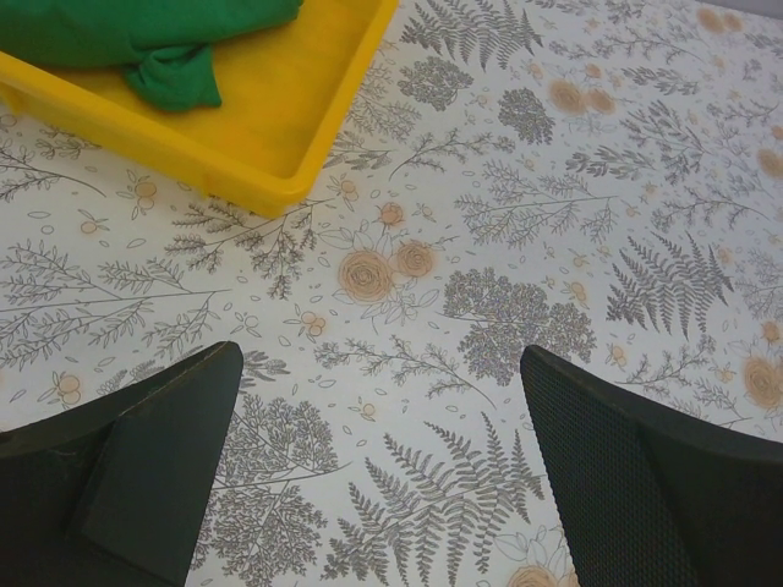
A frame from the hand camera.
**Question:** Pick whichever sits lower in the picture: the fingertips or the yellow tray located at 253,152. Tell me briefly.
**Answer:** The fingertips are lower in the picture.

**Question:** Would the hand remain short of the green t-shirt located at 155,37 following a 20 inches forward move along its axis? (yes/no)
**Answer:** no

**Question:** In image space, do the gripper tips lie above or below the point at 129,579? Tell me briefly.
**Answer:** The gripper tips appear above the point at 129,579 in the picture.

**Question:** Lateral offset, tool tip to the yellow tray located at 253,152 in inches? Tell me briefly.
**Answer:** For the yellow tray located at 253,152: 3.6 inches to the left.

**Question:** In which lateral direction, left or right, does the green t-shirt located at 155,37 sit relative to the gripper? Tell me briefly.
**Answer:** Confirmed: left.

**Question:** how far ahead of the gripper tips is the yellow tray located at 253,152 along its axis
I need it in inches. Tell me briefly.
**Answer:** 8.6 inches forward.

